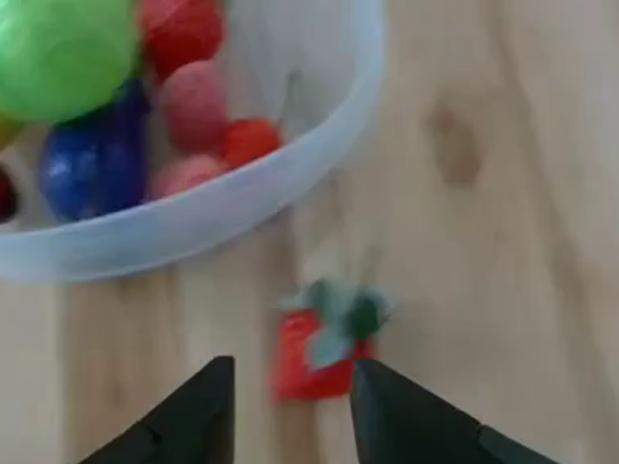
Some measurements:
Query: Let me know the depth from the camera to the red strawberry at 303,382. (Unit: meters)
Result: Approximately 0.168 meters.
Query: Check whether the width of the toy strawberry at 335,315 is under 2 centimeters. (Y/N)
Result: N.
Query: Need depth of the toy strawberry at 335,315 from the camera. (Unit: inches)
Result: Approximately 6.7 inches.
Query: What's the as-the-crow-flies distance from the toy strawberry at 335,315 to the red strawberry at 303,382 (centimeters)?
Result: Approximately 2.4 centimeters.
